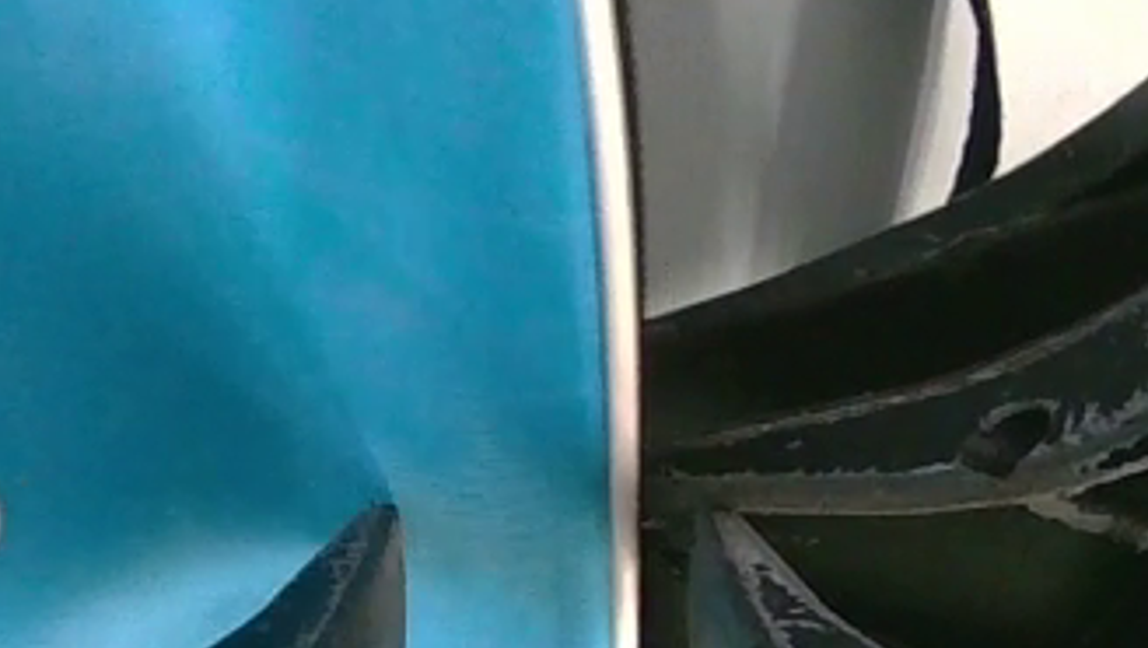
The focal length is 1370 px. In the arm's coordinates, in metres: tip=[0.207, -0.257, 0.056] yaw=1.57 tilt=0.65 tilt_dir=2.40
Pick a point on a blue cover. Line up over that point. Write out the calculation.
Blue cover: pixel (12, 113)
Spot straight below the gripper: (533, 533)
Error right in the picture: about -0.045 m
Error up in the picture: about 0.049 m
Picture right, in the arm's axes = (cos(yaw), sin(yaw)) = (cos(1.57), sin(1.57)) = (0.001, 1.000)
Picture up, in the arm's axes = (-sin(yaw), cos(yaw)) = (-1.000, 0.001)
Move = error right * picture right + error up * picture up = -0.045 * (0.001, 1.000) + 0.049 * (-1.000, 0.001) = (-0.049, -0.045) m
New position = tip + move = (0.207, -0.257) + (-0.049, -0.045) = (0.158, -0.302) m
Distance to move = sqrt((-0.049)^2 + (-0.045)^2) = 0.067 m
Lined up already (within 0.02 m)? 0.067 >= 0.02, so no
